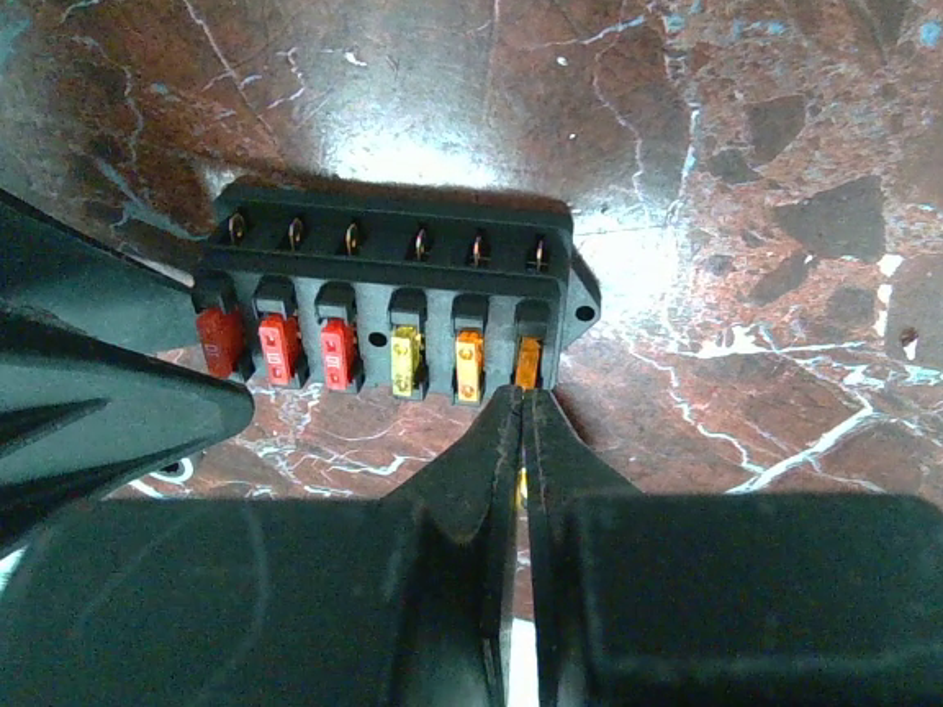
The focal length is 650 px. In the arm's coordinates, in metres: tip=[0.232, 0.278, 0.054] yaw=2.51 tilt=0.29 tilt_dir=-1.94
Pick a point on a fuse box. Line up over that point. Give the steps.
Fuse box: at (416, 297)
Going straight down, the gripper lands at: (510, 359)
Gap right in the image ≈ -0.022 m
Gap up in the image ≈ 0.018 m
Image right, in the arm's axes = (cos(yaw), sin(yaw)) = (cos(2.51), sin(2.51)) = (-0.807, 0.590)
Image up, in the arm's axes = (-sin(yaw), cos(yaw)) = (-0.590, -0.807)
Move = gap right × image right + gap up × image up = -0.022 × (-0.807, 0.590) + 0.018 × (-0.590, -0.807) = (0.007, -0.028) m
Goal = tip + move = (0.232, 0.278) + (0.007, -0.028) = (0.239, 0.250) m
Length of the move = √(0.007² + (-0.028)²) = 0.029 m
Lined up before moving (within 0.02 m)? 0.029 ≥ 0.02, so no
